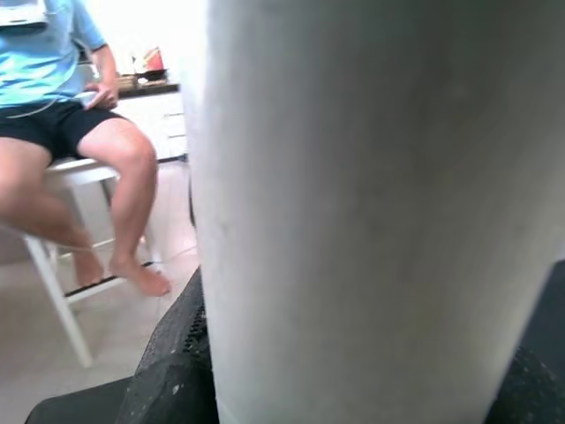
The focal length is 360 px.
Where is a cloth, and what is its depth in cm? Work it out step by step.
Pixel: (57, 128)
Edge pixels: (59, 102), (63, 157)
Apparent size = √((63 − 59)² + (157 − 102)²) = 55 px
Actual size ≈ 14.5 cm
Distance from the camera = focal length × actual size / apparent size = 360 × 14.5 / 55 = 94.9 cm
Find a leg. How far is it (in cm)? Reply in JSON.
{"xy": [115, 143], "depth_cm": 95.3}
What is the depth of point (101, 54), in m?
1.044
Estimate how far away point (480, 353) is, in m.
0.059
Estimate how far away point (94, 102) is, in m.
1.006
